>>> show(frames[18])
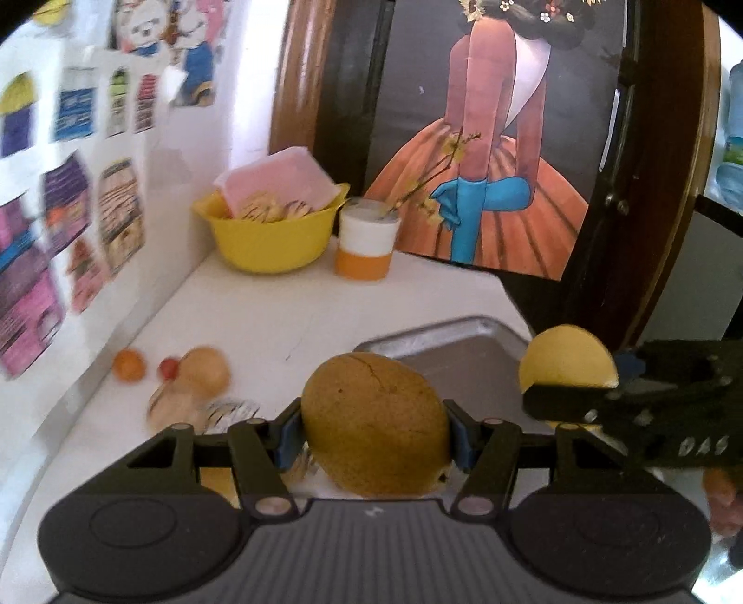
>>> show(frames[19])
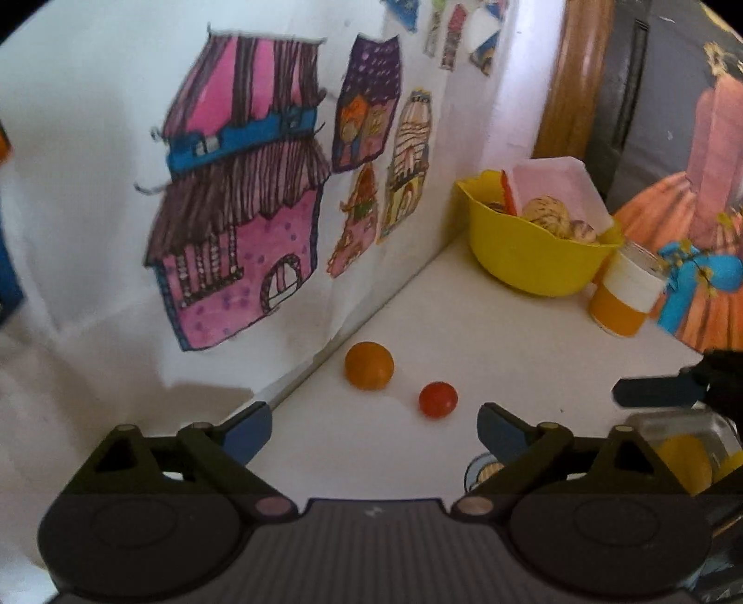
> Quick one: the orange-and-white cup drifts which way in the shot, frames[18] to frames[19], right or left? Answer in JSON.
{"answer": "right"}
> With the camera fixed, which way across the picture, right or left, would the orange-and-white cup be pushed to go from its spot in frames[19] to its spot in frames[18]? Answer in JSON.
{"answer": "left"}
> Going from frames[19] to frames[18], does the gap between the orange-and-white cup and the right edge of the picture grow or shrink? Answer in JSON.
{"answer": "grow"}
